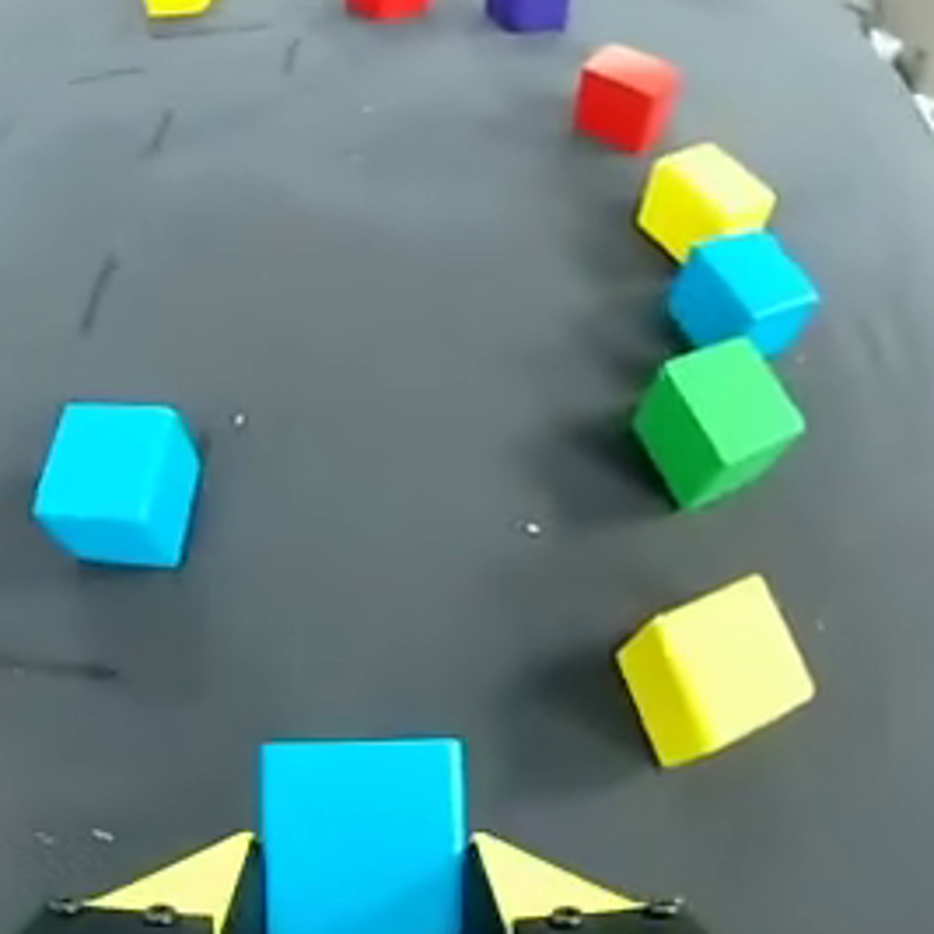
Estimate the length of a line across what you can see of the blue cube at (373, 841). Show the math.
Physical size ≈ 2.9 cm
Edge pixels: (264, 844), (467, 839)
Size in pixels = √((467 − 264)² + (844 − 839)²) = 203 px
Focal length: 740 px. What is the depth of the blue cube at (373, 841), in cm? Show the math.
Depth = focal length × physical size ÷ size in pixels = 740 × 2.9 ÷ 203 = 10.6 cm
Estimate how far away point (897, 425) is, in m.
0.19
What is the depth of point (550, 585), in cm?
17.7
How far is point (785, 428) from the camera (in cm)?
15.8
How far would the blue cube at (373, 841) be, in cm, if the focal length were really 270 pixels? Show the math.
Depth = focal length × physical size ÷ size in pixels = 270 × 2.9 ÷ 203 = 3.9 cm
